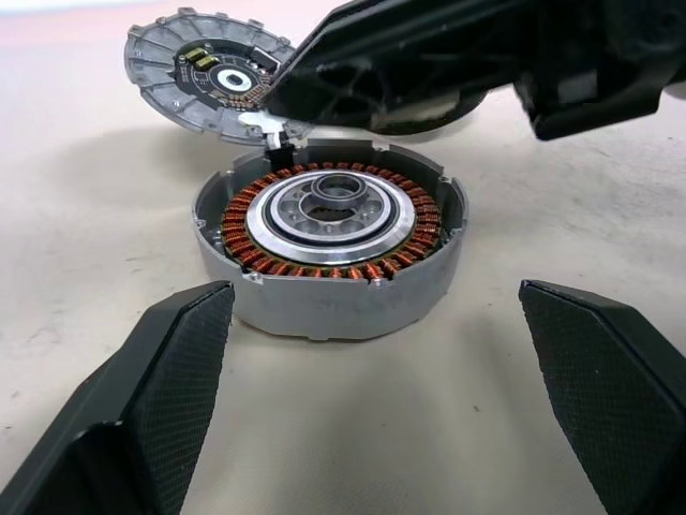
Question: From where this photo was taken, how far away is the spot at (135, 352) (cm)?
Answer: Close to 6.6 cm.

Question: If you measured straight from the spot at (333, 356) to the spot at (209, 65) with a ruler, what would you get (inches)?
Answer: About 5.7 in.

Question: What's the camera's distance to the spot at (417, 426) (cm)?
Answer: 10.6 cm or so.

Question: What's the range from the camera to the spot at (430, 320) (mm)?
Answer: 133 mm, roughly.

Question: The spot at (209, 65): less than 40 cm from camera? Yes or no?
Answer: Yes.

